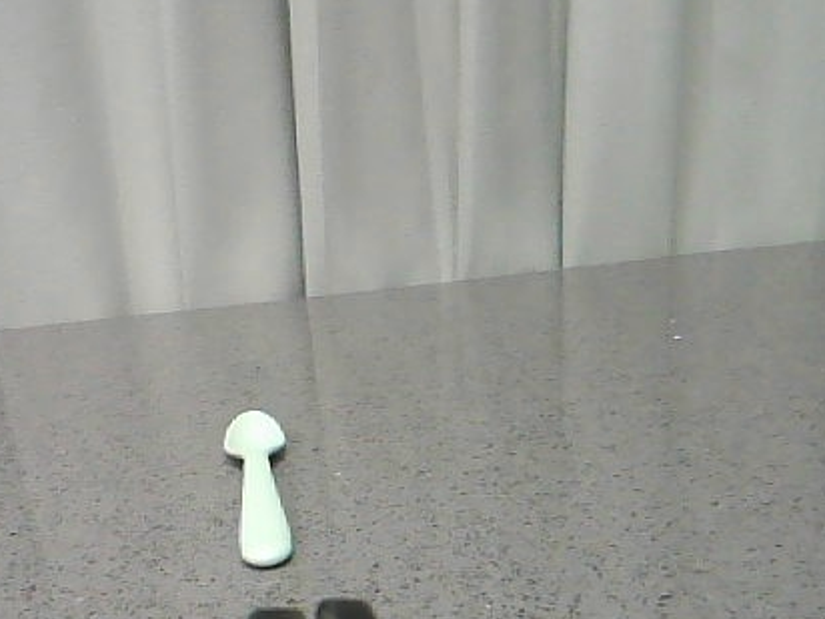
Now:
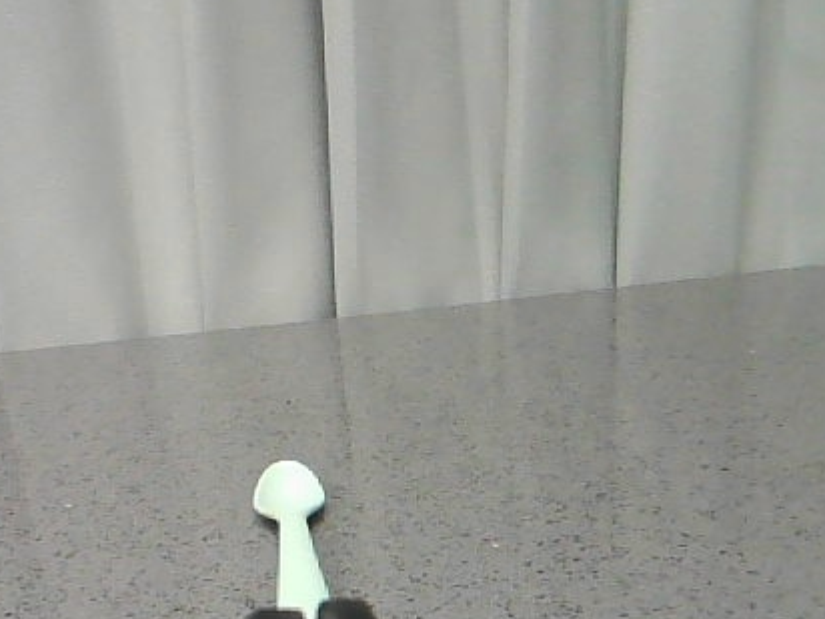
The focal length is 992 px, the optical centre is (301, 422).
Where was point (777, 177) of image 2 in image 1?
[708, 168]
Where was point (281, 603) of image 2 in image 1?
[244, 518]
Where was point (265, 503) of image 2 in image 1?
[233, 445]
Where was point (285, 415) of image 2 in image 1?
[255, 378]
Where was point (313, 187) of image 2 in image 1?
[283, 177]
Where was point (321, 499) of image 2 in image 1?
[281, 442]
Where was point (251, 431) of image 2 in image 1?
[224, 392]
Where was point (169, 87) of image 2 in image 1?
[149, 85]
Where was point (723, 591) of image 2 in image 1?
[614, 504]
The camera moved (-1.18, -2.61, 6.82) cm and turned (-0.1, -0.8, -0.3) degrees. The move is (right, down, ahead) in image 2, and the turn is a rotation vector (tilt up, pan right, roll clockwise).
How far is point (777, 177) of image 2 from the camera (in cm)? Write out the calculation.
In image 1: (708, 168)
Lens distortion: small
Corrected for the turn = (708, 168) rotated by (0.1, 0.8, 0.3) degrees = (726, 167)
Parallax in x = 726 - 777 = -51 px
Pixels from centre = 726 - 301 = 425 px
Depth = (focal length × move right - pixels from centre × move ahead) / parallax = (992 × (-1.18) - 425 × 6.82) / (-51) = (-1170.56 - 2898.5) / (-51) = -4069.06 / (-51) = 79.8 cm
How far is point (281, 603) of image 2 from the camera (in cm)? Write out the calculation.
In image 1: (244, 518)
Lens distortion: small
Corrected for the turn = (244, 518) rotated by (0.1, 0.8, 0.3) degrees = (257, 516)
Parallax in y = 516 - 603 = -87 px
Pixels from centre = 516 - 422 = 94 px
Depth = (focal length × move down - pixels from centre × move ahead) / parallax = (992 × (-2.61) - 94 × 6.82) / (-87) = (-2589.12 - 641.08) / (-87) = -3230.2 / (-87) = 37.1 cm
